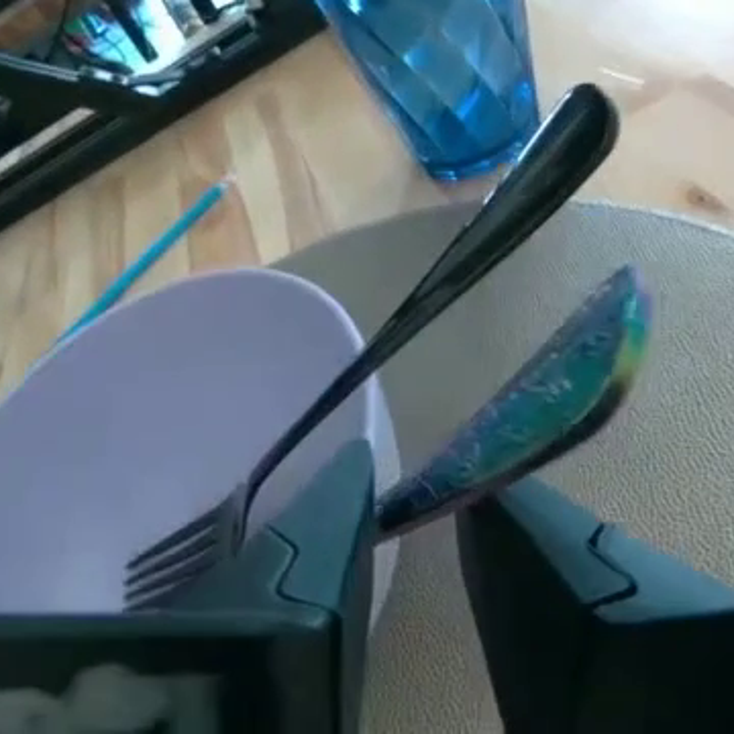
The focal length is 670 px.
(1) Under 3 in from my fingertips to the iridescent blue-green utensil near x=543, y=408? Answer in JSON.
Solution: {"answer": true}
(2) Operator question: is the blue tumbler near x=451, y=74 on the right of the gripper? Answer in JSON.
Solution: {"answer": true}
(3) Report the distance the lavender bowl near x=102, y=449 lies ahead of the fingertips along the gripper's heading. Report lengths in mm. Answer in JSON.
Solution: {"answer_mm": 110}
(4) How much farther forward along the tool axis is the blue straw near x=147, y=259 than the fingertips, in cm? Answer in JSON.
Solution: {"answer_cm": 30.2}
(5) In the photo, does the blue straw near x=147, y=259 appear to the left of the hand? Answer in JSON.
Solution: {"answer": true}
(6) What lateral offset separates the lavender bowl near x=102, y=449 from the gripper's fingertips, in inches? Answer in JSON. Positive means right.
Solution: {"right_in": -4.0}
